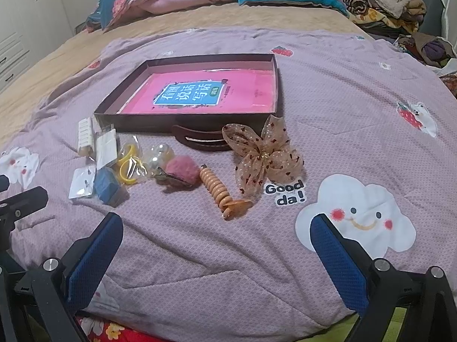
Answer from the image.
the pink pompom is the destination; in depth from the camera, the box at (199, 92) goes closer
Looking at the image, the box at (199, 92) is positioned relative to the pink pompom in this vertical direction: up.
